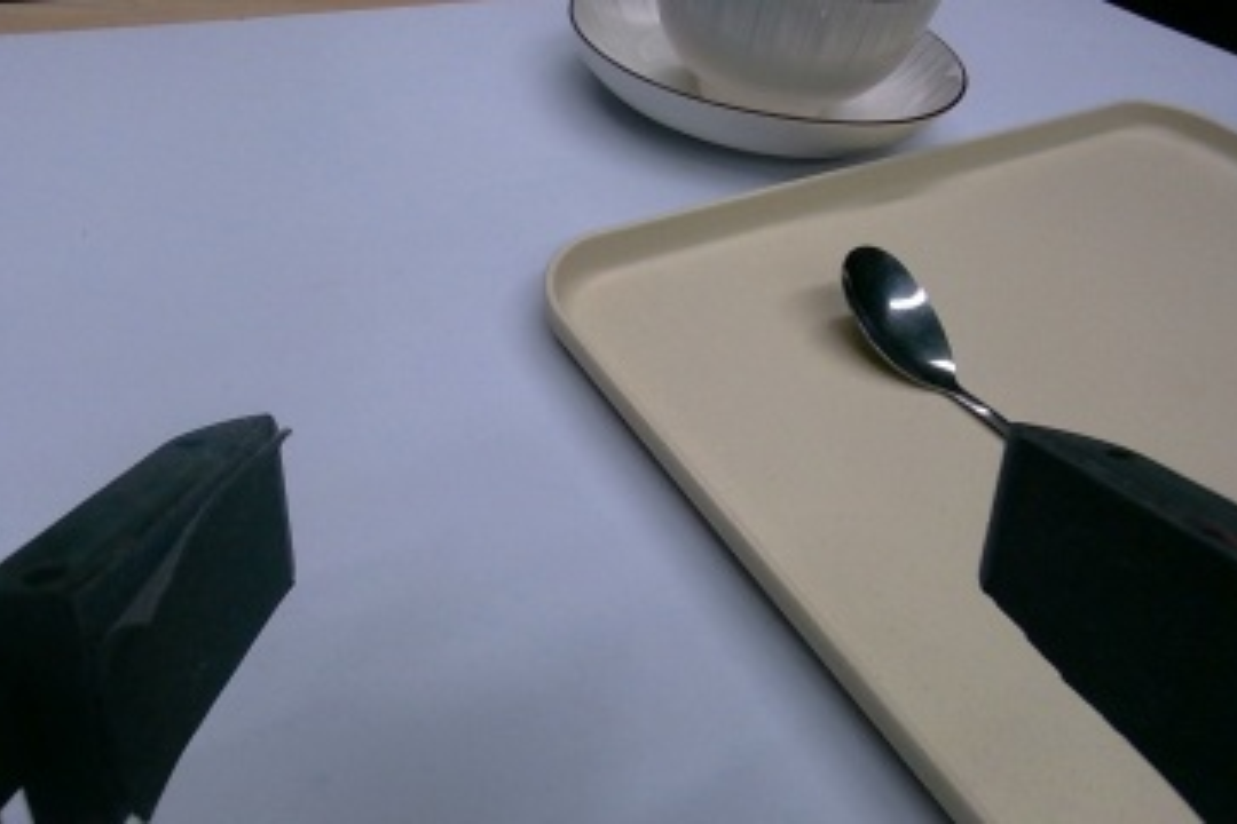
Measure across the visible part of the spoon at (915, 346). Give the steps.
Actual size ≈ 2.1 cm
Edge pixels: (888, 365), (943, 329)
Size in the image = √((943 − 888)² + (365 − 329)²) = 66 px
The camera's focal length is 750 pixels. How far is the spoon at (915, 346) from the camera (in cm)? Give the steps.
Distance = focal length × actual size ÷ size in the image = 750 × 2.1 ÷ 66 = 23.9 cm
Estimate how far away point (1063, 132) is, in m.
0.353
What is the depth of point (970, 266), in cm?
27.9
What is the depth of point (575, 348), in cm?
21.2
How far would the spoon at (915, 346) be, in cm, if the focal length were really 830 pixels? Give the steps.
Distance = focal length × actual size ÷ size in the image = 830 × 2.1 ÷ 66 = 26.4 cm
